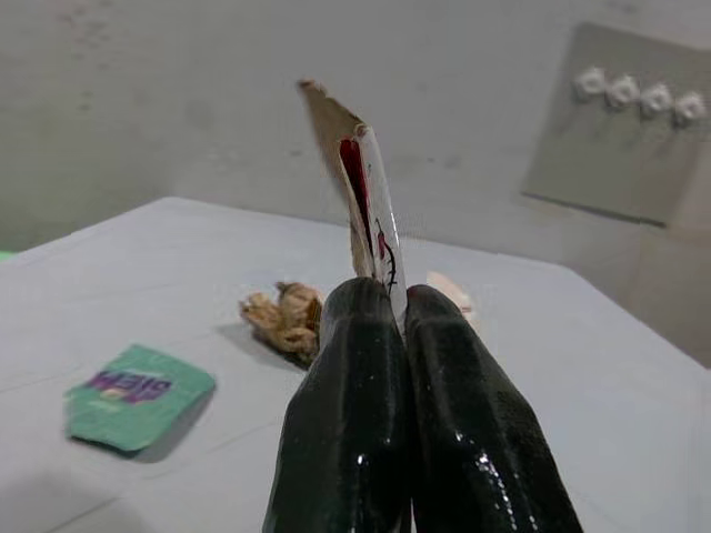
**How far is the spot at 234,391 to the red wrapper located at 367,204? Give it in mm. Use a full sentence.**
The estimated distance from the red wrapper located at 367,204 to the spot at 234,391 is 243 mm.

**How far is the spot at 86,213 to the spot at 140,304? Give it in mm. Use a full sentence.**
The estimated distance from the spot at 140,304 to the spot at 86,213 is 594 mm.

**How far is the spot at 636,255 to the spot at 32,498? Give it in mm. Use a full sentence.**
The estimated distance from the spot at 32,498 to the spot at 636,255 is 983 mm.

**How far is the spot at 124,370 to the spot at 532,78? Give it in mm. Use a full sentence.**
The estimated distance from the spot at 532,78 to the spot at 124,370 is 806 mm.

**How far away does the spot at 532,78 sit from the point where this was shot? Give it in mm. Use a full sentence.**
The distance between the lens and the spot at 532,78 is 812 mm.

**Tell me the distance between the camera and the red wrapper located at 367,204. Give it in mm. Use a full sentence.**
The z-distance from the camera to the red wrapper located at 367,204 is 104 mm.

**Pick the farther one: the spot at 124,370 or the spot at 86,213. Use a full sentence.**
Between the spot at 124,370 and the spot at 86,213, the greater distance from the camera belongs to the spot at 86,213.

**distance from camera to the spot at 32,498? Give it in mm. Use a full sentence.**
Relative to the camera, the spot at 32,498 sits at a depth of 205 mm.

